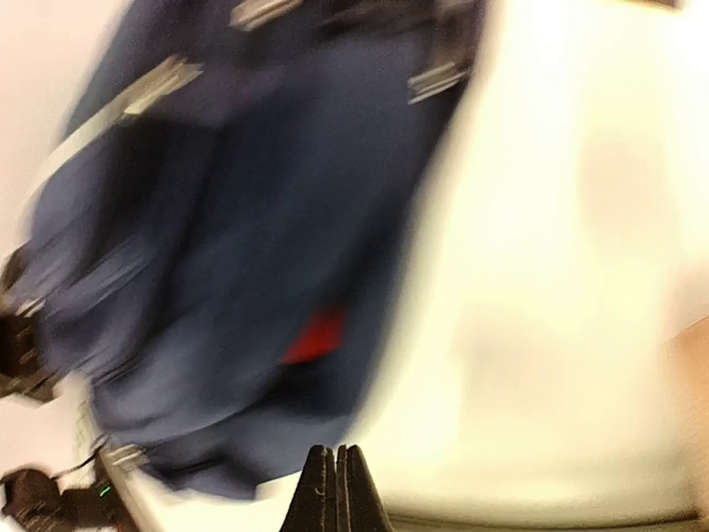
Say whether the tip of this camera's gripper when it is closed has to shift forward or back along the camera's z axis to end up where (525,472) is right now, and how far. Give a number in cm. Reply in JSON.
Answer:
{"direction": "forward", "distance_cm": 3.4}

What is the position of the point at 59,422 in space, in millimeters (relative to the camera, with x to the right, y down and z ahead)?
(-489, 265, 485)

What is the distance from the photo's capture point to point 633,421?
0.11 m

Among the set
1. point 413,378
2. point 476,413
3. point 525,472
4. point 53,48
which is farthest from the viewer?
point 53,48

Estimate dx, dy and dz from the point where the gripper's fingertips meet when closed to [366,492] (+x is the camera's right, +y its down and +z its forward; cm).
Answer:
(0.2, -0.4, -2.3)

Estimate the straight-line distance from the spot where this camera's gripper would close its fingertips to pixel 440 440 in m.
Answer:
0.08

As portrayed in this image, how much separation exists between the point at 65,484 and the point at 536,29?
2.109ft

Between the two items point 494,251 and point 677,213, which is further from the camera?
point 494,251

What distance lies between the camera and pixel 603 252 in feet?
0.41

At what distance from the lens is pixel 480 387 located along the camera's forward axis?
0.15 metres

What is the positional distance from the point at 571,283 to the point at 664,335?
0.04m

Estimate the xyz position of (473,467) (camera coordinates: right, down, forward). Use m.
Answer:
(0.055, 0.086, 0.143)

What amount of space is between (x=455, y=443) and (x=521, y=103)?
0.524 ft

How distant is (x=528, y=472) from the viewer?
0.417ft

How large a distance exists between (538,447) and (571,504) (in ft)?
0.10

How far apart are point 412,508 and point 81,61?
25.78 inches

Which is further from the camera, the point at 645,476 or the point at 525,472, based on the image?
the point at 525,472

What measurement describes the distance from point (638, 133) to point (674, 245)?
49mm

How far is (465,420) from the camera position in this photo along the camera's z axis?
151 mm

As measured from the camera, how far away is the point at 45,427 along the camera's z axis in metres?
0.47

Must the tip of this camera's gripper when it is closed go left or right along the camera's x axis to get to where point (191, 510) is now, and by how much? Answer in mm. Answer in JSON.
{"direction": "left", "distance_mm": 143}

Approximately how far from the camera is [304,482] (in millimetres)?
76

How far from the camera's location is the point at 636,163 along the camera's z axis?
120mm

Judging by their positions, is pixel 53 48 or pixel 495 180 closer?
pixel 495 180

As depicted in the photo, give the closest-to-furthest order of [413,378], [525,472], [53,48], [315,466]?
1. [315,466]
2. [525,472]
3. [413,378]
4. [53,48]

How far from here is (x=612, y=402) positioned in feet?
0.37

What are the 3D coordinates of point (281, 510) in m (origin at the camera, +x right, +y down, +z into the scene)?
(-0.041, 0.156, 0.208)
